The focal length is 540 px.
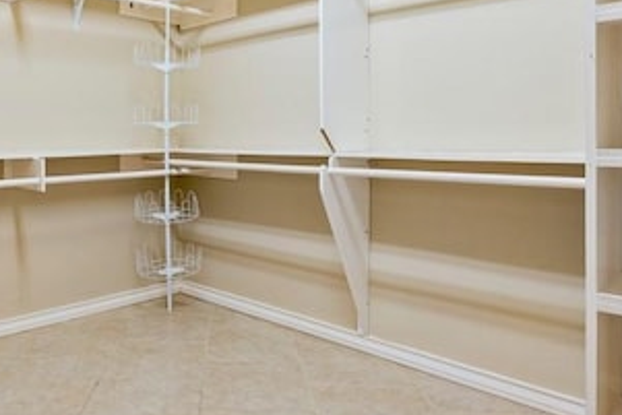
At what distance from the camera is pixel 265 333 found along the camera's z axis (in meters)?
2.99

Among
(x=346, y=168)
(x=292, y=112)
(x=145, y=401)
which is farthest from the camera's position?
(x=292, y=112)

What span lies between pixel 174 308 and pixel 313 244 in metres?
0.98

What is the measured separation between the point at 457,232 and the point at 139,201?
178cm

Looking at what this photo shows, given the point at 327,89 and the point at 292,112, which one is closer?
the point at 327,89

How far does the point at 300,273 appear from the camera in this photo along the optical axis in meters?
3.07

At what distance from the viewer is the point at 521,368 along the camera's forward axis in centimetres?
241

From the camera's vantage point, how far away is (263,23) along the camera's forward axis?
9.98ft

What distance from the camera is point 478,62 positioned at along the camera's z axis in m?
2.37

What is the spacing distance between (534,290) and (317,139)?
1.17 meters

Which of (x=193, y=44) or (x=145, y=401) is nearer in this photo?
(x=145, y=401)

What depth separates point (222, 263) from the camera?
343 cm

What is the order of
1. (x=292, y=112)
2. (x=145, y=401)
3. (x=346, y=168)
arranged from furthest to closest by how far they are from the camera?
(x=292, y=112) > (x=346, y=168) > (x=145, y=401)

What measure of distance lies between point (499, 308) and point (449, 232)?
351 millimetres

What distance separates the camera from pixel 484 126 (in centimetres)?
238

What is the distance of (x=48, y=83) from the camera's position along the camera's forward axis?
8.96ft

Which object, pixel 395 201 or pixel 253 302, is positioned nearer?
pixel 395 201

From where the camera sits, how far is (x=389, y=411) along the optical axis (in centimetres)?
225

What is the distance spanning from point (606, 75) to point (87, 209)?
8.51ft

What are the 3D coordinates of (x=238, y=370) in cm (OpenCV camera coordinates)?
(-35, 72, 250)

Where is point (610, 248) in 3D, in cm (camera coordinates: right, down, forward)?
(70, 9, 151)

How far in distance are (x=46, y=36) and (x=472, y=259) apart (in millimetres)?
2399

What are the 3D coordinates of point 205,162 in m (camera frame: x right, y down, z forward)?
(-0.64, -0.28, 3.16)
